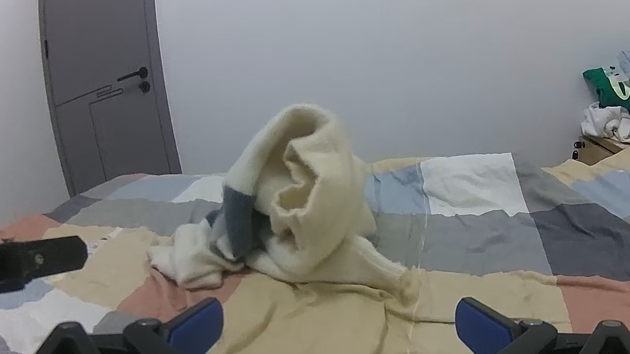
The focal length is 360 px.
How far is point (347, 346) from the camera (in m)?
0.351
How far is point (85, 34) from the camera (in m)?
1.329
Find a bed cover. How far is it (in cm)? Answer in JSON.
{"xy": [480, 225], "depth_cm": 54.5}
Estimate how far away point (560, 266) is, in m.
0.415
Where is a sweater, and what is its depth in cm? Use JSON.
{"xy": [304, 215], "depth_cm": 37.1}
